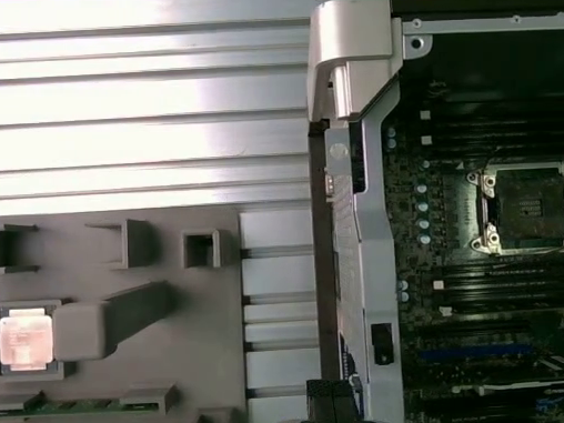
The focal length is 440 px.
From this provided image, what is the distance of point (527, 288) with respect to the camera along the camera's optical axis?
348 mm

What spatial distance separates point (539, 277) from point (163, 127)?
340 mm

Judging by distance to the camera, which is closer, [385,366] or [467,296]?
[385,366]

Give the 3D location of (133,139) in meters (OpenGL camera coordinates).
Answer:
(-0.128, 0.062, -0.389)

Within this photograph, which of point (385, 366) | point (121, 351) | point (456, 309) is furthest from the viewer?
point (121, 351)

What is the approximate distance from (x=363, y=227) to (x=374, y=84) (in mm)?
70

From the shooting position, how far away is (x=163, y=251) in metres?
0.377

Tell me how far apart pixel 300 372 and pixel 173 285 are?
13.0cm

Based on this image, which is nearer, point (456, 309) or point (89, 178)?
point (456, 309)

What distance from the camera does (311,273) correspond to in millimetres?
376

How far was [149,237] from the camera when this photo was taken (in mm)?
378

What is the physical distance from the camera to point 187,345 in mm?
370

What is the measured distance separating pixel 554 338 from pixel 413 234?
0.146 m

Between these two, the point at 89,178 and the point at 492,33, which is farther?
the point at 89,178

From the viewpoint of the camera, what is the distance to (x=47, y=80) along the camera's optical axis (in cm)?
39.5

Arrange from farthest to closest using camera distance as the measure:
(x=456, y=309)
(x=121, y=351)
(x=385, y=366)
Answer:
(x=121, y=351) → (x=456, y=309) → (x=385, y=366)

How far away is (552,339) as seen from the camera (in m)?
0.348

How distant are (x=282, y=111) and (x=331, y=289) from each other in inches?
6.21

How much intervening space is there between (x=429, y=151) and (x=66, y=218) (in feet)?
1.013

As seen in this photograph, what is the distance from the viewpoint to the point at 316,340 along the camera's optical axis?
1.222 ft

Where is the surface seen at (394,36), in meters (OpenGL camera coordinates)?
(0.055, 0.086, -0.215)

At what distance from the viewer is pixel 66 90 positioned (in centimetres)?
39.3

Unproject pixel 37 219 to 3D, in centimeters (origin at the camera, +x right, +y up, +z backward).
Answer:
(-20.8, -0.7, -38.2)
